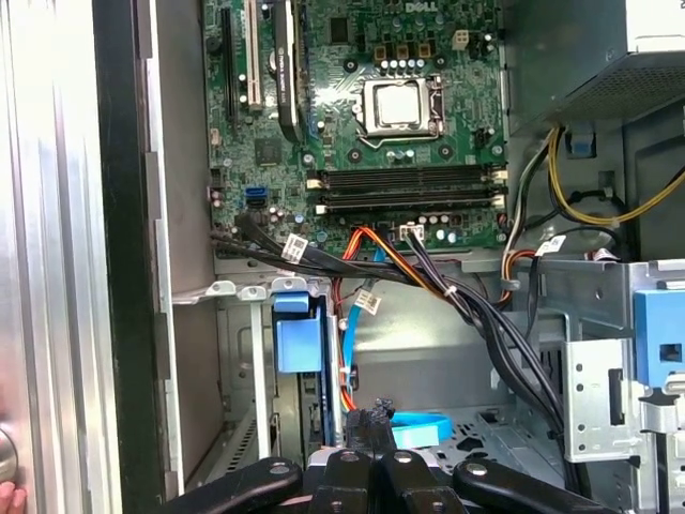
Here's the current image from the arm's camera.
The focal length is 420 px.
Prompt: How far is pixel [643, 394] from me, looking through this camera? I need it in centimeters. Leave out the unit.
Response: 21.1

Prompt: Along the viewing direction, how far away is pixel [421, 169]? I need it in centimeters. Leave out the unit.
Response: 34.7

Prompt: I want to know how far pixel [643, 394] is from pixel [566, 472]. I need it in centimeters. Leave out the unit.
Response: 6.3

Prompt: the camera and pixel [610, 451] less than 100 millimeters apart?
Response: No.

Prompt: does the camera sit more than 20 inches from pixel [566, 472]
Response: No.

